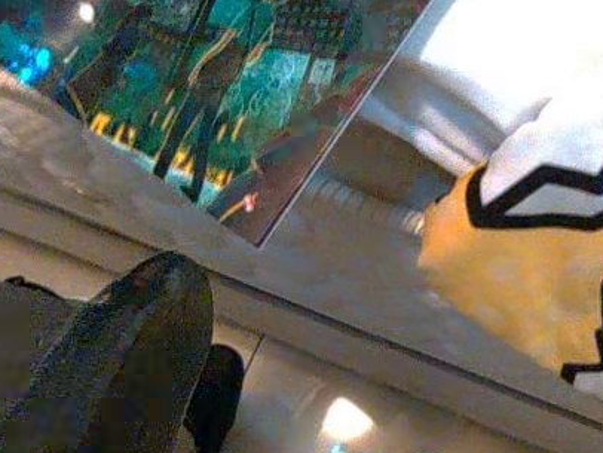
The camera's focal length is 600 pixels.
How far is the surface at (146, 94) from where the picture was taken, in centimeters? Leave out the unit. 21
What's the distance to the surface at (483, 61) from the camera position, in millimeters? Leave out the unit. 180
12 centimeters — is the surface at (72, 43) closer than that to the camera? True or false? false
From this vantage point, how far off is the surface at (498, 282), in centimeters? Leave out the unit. 21
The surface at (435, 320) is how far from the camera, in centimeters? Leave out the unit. 36
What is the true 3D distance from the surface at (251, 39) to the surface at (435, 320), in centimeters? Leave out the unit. 22
